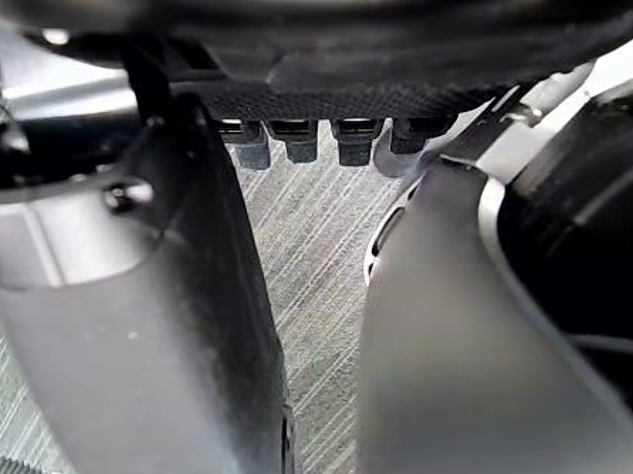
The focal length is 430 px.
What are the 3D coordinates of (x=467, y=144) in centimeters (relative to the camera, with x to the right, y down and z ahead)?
(5.0, -3.1, 14.3)

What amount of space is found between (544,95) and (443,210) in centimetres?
7.3

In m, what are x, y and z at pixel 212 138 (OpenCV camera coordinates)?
(-0.015, -0.014, 0.062)

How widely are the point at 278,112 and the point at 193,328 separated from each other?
5.1cm

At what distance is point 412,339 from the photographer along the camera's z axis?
82 mm

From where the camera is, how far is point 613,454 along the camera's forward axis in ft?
0.161

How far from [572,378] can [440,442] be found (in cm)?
2.1

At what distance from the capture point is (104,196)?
4.3cm

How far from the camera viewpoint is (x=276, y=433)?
2.67 inches

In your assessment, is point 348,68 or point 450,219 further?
point 450,219

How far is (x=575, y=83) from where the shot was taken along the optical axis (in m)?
0.142

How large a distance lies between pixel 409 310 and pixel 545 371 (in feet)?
0.099

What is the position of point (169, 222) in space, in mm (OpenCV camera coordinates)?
(-16, -2, 47)

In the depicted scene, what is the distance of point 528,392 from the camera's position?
6.0 cm

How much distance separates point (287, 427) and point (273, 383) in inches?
0.54

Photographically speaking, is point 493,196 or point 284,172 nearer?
point 493,196

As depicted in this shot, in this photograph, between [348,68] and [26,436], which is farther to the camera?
[26,436]

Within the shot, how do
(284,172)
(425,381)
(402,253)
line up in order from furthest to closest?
1. (284,172)
2. (402,253)
3. (425,381)

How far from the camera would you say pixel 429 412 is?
0.228 feet

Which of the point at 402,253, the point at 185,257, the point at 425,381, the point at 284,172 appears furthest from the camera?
the point at 284,172

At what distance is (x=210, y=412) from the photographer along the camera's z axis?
5.3 centimetres

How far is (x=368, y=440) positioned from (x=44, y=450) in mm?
1045

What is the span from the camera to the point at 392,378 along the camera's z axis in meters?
0.081
